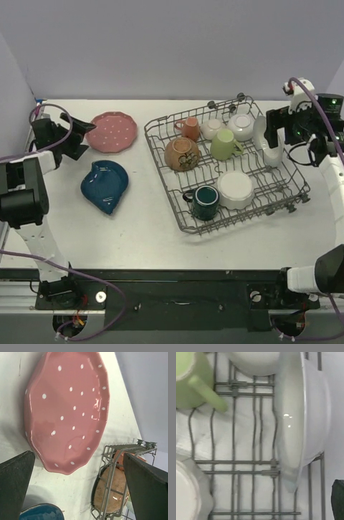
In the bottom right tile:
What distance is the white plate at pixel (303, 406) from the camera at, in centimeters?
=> 25.7 centimetres.
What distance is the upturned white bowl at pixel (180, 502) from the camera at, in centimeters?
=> 34.0 centimetres.
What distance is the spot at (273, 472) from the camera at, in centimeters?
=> 40.2 centimetres.
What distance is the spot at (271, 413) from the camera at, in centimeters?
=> 42.5 centimetres.
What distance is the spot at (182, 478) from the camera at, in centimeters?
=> 34.6 centimetres.
